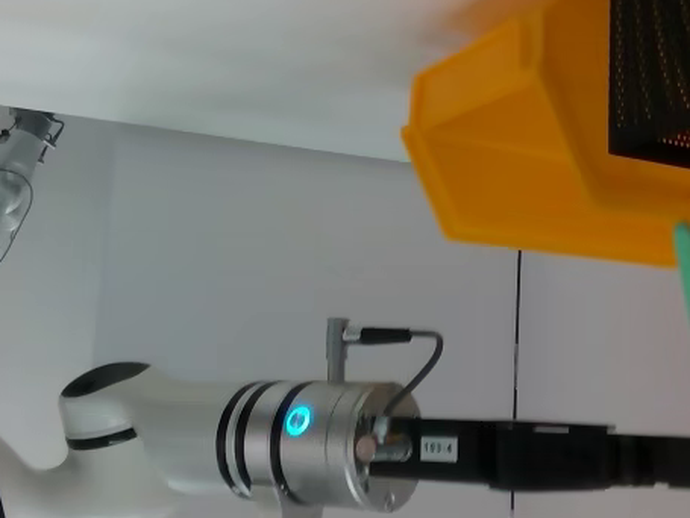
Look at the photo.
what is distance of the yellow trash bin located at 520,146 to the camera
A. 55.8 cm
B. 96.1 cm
A
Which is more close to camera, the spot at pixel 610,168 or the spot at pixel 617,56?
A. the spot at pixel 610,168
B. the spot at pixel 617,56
B
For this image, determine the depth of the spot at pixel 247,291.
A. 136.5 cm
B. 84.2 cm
B
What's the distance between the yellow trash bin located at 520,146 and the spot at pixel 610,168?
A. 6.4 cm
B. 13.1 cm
B
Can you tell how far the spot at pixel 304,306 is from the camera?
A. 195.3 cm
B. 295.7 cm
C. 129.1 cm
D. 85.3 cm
D
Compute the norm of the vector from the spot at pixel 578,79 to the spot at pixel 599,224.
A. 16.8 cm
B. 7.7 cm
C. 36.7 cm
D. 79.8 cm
A
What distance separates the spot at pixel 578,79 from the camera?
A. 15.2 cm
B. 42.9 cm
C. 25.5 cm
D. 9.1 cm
B
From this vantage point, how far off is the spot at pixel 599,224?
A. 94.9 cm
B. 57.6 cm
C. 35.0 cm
B
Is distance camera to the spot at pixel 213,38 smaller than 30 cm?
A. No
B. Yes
A
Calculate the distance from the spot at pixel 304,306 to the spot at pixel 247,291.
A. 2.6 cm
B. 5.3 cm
B
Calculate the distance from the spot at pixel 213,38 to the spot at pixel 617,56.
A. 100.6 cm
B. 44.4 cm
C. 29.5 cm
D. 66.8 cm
C
